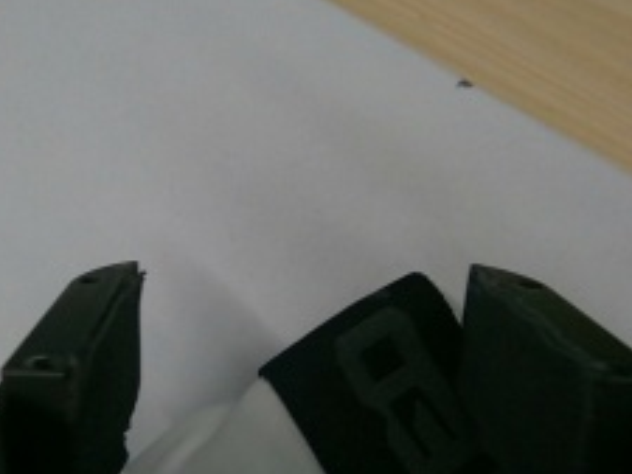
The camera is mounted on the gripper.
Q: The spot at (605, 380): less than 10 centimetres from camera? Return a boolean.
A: True
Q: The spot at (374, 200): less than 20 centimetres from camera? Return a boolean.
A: True
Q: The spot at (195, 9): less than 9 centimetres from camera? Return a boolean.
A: False
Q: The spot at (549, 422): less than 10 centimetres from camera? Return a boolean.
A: True
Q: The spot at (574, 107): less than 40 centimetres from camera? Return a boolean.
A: True
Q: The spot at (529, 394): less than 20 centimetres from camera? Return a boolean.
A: True
